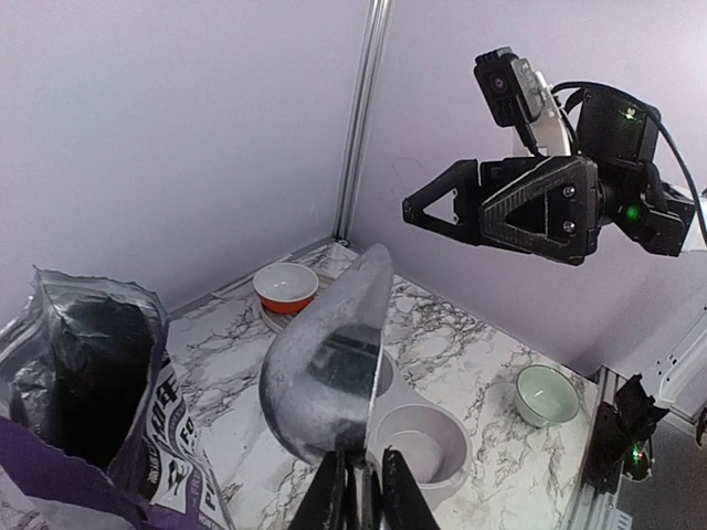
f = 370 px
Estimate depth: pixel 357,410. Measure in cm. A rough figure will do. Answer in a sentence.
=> The camera sees pixel 357,410 at a depth of 9 centimeters.
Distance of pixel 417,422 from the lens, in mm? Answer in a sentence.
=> Pixel 417,422 appears at a camera distance of 500 millimeters.
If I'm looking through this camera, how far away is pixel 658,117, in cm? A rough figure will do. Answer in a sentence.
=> In camera coordinates, pixel 658,117 has a depth of 22 centimeters.
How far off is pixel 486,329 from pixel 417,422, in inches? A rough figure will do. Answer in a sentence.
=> Between pixel 417,422 and pixel 486,329, the distance is 12 inches.
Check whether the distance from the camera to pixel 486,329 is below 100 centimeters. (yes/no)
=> Yes.
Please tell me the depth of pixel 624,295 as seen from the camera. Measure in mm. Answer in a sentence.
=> Looking through the camera, pixel 624,295 is about 615 millimeters away.
